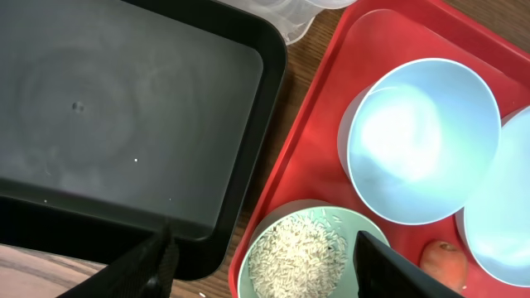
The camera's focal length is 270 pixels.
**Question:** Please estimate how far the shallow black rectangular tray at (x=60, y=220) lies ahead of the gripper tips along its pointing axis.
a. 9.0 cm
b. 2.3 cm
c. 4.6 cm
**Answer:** a.

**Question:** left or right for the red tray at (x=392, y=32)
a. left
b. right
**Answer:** b.

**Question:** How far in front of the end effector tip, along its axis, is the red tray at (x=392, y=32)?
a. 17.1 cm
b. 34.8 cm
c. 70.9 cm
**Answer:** a.

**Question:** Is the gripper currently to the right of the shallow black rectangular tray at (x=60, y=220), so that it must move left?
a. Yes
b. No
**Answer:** a.

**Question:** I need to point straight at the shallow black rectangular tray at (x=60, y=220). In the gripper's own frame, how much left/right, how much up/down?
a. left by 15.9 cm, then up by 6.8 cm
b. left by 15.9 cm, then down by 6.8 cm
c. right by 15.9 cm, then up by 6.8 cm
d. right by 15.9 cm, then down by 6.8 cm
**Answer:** b.

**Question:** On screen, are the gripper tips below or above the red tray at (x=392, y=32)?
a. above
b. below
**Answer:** b.

